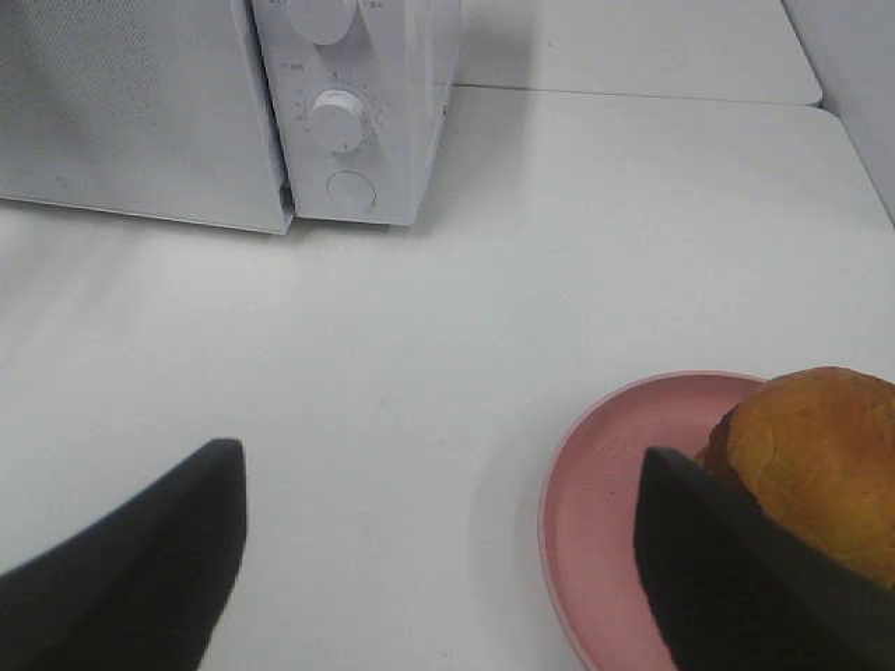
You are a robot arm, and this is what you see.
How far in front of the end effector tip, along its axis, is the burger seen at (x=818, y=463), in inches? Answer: approx. 4.9 in
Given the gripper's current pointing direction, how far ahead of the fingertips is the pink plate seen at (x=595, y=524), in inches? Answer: approx. 7.9 in
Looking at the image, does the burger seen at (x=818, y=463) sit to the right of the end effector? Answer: yes
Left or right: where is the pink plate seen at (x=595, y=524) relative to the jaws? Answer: right
